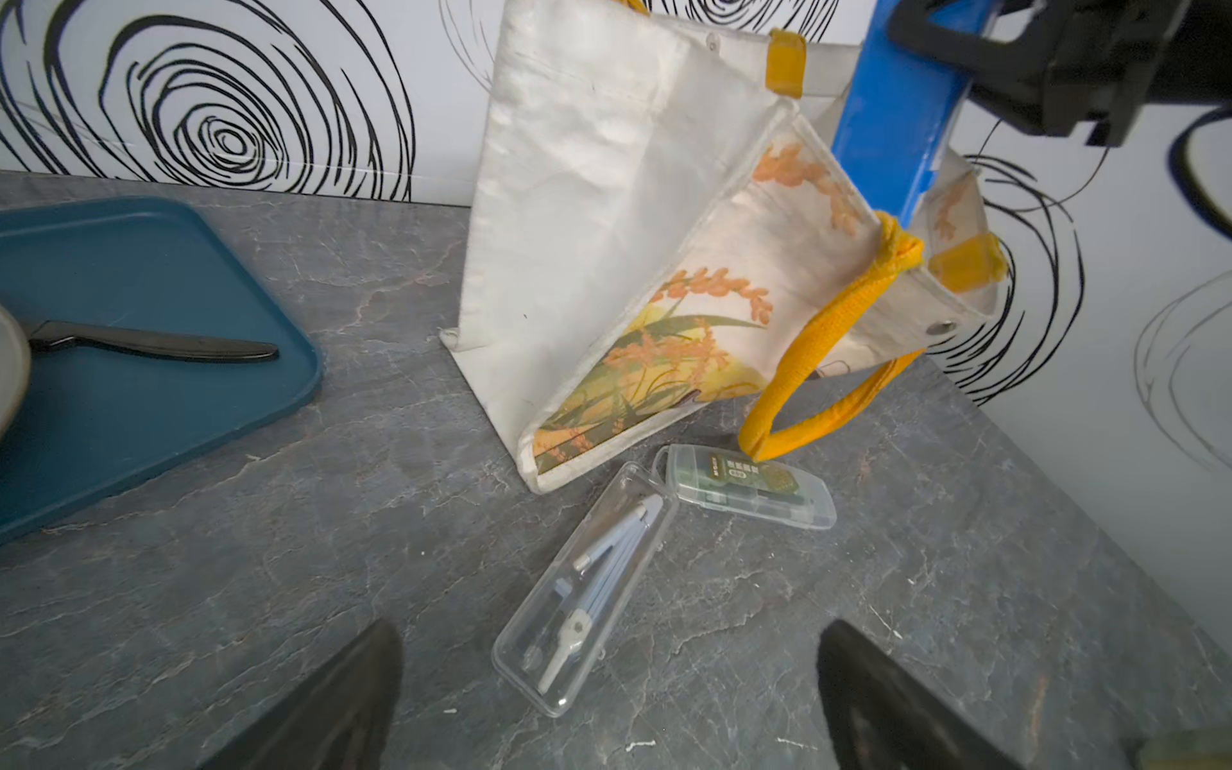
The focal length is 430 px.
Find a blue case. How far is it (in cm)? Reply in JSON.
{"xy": [908, 92], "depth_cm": 21.1}
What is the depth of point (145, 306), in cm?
27.1
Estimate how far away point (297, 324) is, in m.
0.301
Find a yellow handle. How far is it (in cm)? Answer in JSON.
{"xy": [900, 255], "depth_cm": 17.7}
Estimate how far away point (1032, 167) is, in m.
0.498
